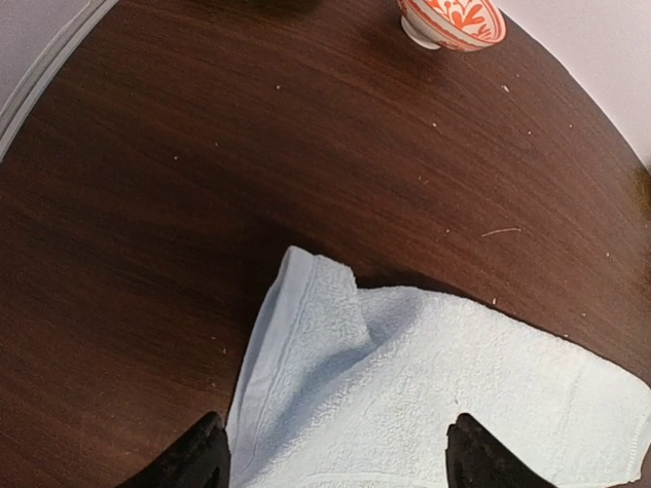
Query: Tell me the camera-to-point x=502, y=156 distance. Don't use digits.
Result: Two hundred ninety-two millimetres.
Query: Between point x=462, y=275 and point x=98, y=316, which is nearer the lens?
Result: Point x=98, y=316.
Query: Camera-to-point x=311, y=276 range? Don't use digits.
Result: One hundred eighty-nine millimetres.
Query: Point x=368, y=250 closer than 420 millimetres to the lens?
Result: Yes.
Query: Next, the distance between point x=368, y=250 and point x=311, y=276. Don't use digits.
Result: Fifty-one millimetres.
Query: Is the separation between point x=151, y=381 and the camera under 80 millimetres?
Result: No.
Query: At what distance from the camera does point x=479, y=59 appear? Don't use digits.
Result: Three hundred seventeen millimetres.
